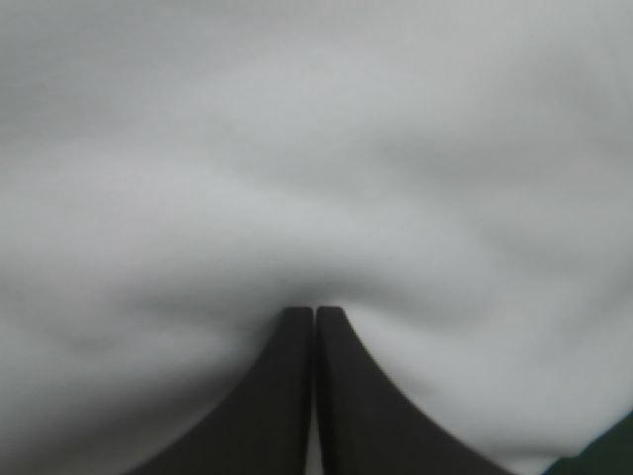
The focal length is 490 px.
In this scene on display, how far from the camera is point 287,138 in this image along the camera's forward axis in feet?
0.392

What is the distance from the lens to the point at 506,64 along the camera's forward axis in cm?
14.5

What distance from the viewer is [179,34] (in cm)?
11.1

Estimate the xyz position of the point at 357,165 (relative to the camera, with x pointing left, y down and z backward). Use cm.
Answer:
(-1.2, -1.2, -12.7)

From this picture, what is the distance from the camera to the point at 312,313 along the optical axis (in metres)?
0.112

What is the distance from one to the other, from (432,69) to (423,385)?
0.285 feet

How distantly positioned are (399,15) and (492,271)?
3.02 inches

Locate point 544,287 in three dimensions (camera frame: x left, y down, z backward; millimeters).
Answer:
(-71, 23, -151)

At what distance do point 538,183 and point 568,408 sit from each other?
0.230ft

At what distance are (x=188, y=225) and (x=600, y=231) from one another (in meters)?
0.131

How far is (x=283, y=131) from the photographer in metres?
0.119

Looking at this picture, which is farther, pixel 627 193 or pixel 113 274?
pixel 627 193

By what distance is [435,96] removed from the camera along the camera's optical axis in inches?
5.35

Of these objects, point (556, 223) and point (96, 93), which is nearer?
point (96, 93)

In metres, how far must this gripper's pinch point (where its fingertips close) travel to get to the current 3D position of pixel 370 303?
0.017

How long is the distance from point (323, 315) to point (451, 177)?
0.057 metres

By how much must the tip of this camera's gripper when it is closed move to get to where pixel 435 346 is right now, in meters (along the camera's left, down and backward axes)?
(-0.033, 0.006, -0.017)

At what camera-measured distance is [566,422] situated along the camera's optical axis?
0.498 ft

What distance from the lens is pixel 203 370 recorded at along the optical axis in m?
0.111

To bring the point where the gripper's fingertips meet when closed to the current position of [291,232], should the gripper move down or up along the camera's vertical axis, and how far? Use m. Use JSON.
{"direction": "up", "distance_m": 0.027}

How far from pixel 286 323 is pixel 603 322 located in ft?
0.376

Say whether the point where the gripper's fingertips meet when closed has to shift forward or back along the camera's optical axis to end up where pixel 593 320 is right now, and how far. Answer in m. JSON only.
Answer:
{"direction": "forward", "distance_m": 0.038}

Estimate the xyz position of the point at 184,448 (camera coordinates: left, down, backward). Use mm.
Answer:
(17, 30, -64)

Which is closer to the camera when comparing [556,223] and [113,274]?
[113,274]

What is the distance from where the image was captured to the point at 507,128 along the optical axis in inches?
5.70
